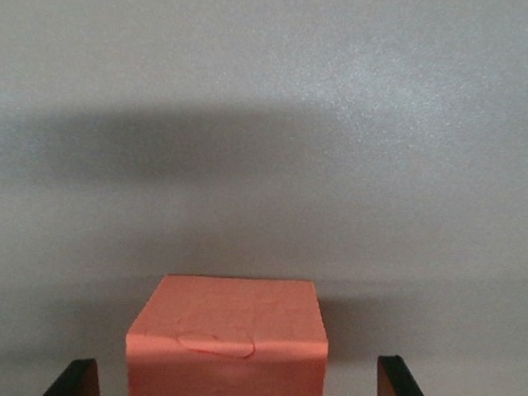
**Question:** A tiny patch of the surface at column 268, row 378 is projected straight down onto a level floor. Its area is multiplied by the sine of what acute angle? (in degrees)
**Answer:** 89°

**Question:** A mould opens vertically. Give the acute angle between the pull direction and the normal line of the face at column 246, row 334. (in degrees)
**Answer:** 85°

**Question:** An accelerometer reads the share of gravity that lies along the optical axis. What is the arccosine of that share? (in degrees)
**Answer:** 9°

